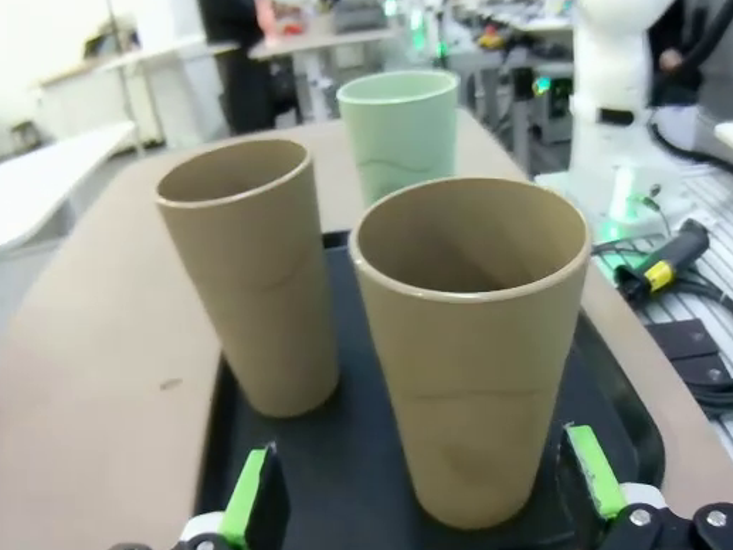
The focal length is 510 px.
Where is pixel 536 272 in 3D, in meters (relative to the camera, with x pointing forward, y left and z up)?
(0.212, -0.072, 0.001)

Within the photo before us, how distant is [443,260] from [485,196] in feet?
0.111

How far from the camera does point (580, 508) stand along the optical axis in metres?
0.104

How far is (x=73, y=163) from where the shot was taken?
97.7cm

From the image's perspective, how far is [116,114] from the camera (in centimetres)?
368.8

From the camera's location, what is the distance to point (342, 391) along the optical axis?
0.336 m

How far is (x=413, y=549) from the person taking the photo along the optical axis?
0.236 metres

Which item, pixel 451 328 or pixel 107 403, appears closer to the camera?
pixel 451 328

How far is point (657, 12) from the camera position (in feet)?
1.746

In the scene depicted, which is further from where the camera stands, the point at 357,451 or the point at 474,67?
the point at 474,67

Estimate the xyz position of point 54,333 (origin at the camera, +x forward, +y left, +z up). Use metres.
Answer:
(0.439, 0.304, -0.057)

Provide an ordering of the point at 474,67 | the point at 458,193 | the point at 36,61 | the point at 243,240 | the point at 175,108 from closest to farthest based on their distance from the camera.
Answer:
the point at 458,193
the point at 243,240
the point at 474,67
the point at 175,108
the point at 36,61

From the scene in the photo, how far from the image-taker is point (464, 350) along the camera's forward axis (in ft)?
0.532

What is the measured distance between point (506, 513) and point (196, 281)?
201 mm

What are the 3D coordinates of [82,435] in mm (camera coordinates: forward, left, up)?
(327, 208, -117)

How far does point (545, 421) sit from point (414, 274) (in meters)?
0.085

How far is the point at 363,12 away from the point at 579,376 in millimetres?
1962

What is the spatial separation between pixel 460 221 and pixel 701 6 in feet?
9.677

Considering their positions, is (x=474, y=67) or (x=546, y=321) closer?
(x=546, y=321)

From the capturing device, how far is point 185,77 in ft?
11.257

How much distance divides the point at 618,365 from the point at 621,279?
1.027ft

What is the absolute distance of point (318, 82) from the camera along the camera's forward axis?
6.350ft

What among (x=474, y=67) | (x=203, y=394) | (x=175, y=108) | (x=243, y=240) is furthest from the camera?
(x=175, y=108)
